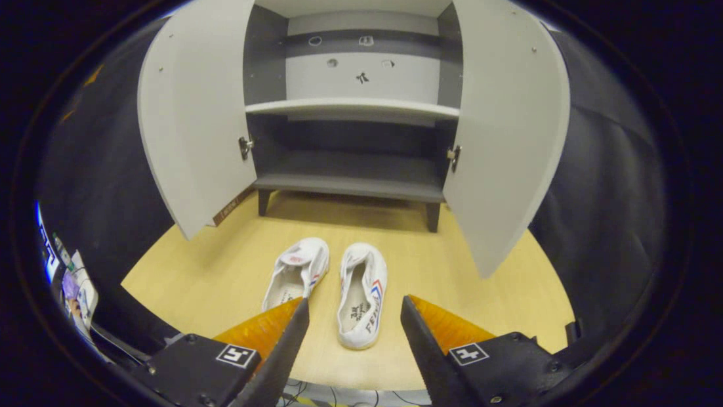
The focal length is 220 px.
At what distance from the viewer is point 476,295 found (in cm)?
32.8

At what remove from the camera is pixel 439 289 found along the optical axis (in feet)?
1.146

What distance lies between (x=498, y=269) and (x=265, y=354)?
487 mm

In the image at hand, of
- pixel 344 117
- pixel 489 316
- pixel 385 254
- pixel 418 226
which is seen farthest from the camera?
pixel 344 117

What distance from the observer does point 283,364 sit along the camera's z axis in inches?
2.79

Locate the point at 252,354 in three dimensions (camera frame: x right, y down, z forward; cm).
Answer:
(-4.4, 7.0, 5.6)

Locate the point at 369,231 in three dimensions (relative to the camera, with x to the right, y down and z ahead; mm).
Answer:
(20, 77, 507)

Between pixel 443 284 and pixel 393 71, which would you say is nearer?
pixel 443 284

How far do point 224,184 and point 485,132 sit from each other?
466mm

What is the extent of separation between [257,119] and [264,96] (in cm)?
9.1

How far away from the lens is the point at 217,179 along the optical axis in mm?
329

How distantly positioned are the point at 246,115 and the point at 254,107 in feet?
0.104

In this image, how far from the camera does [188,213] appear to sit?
0.264 metres

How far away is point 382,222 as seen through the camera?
540mm

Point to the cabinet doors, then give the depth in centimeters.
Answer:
[196,104], 23.2 centimeters

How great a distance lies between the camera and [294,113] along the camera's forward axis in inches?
21.58

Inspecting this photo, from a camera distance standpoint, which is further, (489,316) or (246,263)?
(246,263)

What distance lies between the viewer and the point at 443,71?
1.550ft
